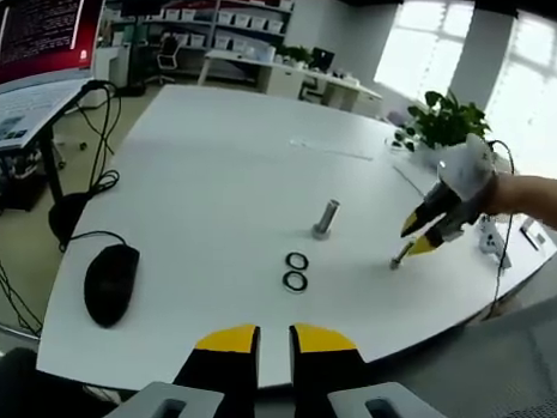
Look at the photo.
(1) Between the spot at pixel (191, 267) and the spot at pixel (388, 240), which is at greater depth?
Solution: The spot at pixel (388, 240)
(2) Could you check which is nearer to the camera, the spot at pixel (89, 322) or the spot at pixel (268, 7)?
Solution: The spot at pixel (89, 322)
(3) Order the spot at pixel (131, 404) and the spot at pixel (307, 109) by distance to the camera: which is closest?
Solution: The spot at pixel (131, 404)
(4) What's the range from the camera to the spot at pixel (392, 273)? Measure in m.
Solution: 0.392 m
